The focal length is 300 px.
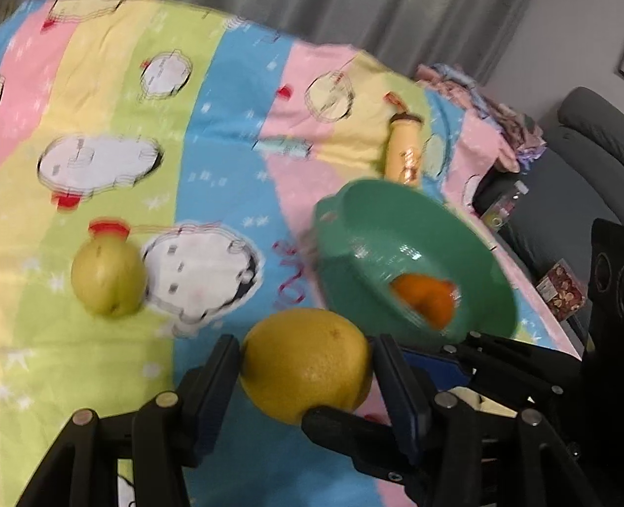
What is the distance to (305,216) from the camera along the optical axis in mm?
348

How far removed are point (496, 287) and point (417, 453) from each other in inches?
10.89

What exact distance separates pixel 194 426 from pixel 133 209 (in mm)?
251

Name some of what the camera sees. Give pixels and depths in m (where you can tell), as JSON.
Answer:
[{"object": "orange", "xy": [425, 296], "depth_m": 0.234}, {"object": "striped cartoon cloth", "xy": [210, 165], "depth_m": 0.363}, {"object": "grey sofa", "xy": [605, 150]}, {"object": "green bowl", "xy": [358, 219], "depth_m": 0.314}, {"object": "large yellow citrus fruit", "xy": [304, 362], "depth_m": 0.102}, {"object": "yellow-green pear", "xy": [109, 278], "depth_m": 0.152}]

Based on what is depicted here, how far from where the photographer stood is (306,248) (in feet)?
1.008

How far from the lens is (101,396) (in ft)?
0.429

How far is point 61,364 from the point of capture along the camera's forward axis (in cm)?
12.9

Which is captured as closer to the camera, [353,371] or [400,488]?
[353,371]

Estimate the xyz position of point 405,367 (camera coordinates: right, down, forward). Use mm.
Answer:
(31, 38, 92)

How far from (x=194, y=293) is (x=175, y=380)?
0.243 ft

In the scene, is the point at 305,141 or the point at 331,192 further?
the point at 305,141

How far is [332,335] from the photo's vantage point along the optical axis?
0.359 ft

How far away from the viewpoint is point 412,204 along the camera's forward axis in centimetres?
32.9

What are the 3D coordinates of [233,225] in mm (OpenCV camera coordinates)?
(-78, -28, 292)

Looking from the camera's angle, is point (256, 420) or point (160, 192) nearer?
point (256, 420)

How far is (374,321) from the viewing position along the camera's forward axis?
20.5 centimetres

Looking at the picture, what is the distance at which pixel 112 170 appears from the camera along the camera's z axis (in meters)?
0.281

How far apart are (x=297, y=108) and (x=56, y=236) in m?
0.396
